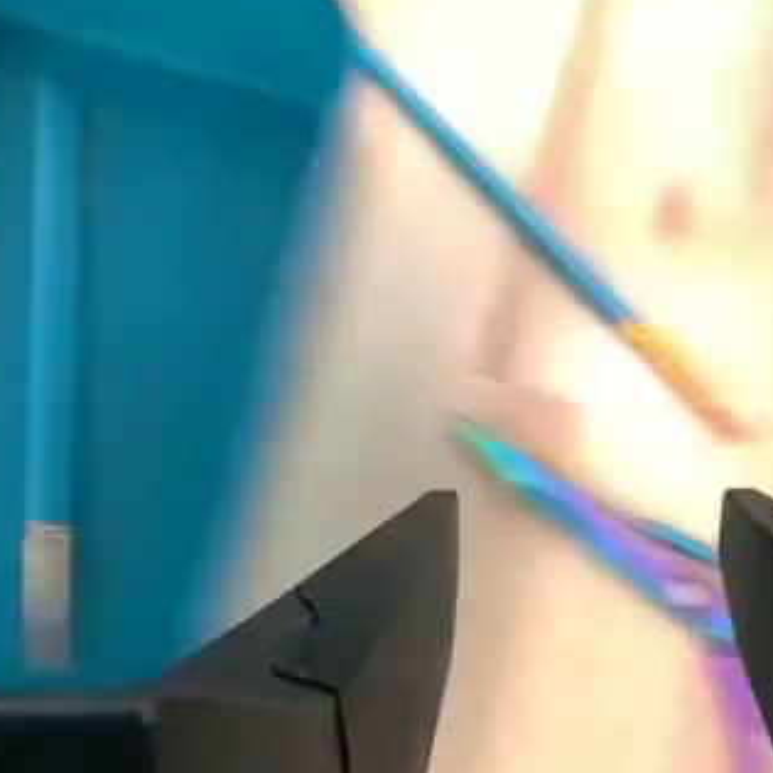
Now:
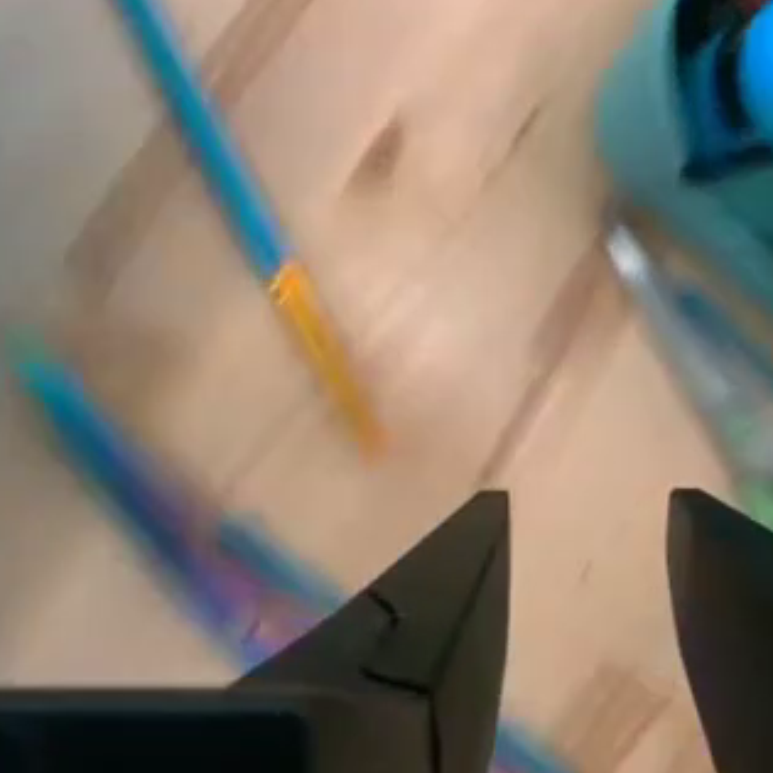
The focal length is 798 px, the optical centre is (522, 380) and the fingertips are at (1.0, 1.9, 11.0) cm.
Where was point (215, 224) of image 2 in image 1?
[567, 293]
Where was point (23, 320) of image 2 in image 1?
[459, 403]
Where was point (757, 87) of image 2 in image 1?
out of view
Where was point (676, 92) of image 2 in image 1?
out of view
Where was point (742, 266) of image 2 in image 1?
out of view
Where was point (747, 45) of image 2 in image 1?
out of view
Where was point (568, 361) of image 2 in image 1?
out of view
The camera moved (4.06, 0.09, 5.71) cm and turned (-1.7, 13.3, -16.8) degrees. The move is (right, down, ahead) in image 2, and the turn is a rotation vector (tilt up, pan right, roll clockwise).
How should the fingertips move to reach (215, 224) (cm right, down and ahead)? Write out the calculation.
Match in image 1: (567, 293)
Lens distortion: small
Corrected for the turn = (567, 293) rotated by (1.7, -13.3, 16.8) degrees = (410, 258)
Parallax in x = 410 − 215 = 195 px
Pixels from centre = 410 − 522 = -112 px
Depth = (focal length × move right − pixels from centre × move ahead) / parallax = (798 × 4.06 − (-112) × 5.71) / 195 = (3239.88 − (-639.52)) / 195 = 3879.4 / 195 = 19.9 cm
Right of the camera = (x − centre x) × depth / focal length = (215 − 522) × 19.9 / 798 = -7.7 cm
Down from the camera = (y − centre y) × depth / focal length = (224 − 380) × 19.9 / 798 = -3.9 cm
Offset = (right, down, depth) − fingertips = (-7.7, -3.9, 19.9) − (1.0, 1.9, 11.0) = (-8.7, -5.8, 8.9) cm
Between the fingers? no
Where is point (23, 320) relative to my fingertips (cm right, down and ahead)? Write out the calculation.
Match in image 1: (459, 403)
Lens distortion: small
Corrected for the turn = (459, 403) rotated by (1.7, -13.3, 16.8) degrees = (268, 332)
Parallax in x = 268 − 23 = 245 px
Pixels from centre = 268 − 522 = -254 px
Depth = (focal length × move right − pixels from centre × move ahead) / parallax = (798 × 4.06 − (-254) × 5.71) / 245 = (3239.88 − (-1450.34)) / 245 = 4690.22 / 245 = 19.1 cm
Right of the camera ≈ -12.1 cm
Down from the camera ≈ -1.5 cm
Offset = (right, down, depth) − fingertips = (-12.1, -1.5, 19.1) − (1.0, 1.9, 11.0) = (-13.1, -3.4, 8.1) cm
Between the fingers? no
